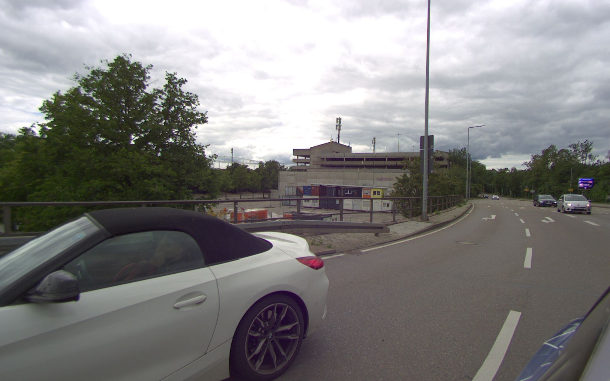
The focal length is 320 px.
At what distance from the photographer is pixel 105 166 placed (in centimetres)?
1643

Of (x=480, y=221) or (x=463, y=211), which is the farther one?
(x=463, y=211)

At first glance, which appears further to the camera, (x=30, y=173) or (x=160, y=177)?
(x=30, y=173)

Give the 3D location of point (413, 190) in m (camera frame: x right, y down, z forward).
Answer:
(12.40, 0.44, 34.71)

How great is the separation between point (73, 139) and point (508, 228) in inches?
781

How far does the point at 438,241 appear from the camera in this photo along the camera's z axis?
947cm

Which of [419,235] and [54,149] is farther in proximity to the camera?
[54,149]

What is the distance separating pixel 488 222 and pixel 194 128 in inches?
686

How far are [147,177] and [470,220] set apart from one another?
17001 mm

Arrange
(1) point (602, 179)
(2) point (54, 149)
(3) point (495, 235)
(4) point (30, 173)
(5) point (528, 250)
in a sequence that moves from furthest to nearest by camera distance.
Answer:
(1) point (602, 179), (4) point (30, 173), (2) point (54, 149), (3) point (495, 235), (5) point (528, 250)

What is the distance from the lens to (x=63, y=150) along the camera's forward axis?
48.8ft

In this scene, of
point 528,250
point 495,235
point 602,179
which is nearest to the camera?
point 528,250

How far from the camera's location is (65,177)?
59.2 feet

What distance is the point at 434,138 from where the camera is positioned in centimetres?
1439

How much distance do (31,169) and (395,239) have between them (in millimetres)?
22115

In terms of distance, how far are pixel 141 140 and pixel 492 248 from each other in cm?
1679

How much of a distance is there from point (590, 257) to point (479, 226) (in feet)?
22.5

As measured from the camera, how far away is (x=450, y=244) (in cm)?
887

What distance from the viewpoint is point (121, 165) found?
14.4m

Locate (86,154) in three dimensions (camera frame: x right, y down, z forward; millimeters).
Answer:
(-9314, -1364, 13718)

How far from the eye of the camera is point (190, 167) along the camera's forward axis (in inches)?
676

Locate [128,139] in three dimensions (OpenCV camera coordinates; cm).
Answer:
(-994, -262, 1814)

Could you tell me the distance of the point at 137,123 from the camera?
16.5m
